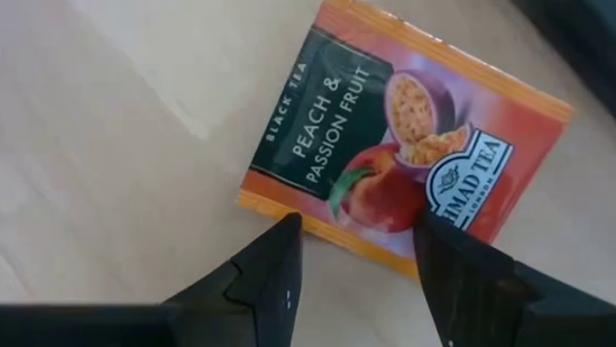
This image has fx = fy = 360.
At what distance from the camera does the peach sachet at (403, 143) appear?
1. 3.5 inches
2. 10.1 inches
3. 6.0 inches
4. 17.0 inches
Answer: 1
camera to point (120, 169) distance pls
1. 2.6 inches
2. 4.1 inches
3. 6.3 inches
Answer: 2
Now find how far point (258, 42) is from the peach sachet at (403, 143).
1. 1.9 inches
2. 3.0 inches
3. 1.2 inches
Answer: 1
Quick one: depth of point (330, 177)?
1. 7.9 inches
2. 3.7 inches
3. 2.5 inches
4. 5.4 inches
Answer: 2
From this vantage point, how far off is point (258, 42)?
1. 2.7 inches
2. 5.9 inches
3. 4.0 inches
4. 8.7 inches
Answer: 3
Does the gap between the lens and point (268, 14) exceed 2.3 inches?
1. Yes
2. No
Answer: 1
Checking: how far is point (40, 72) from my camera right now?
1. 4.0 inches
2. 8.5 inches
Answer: 1
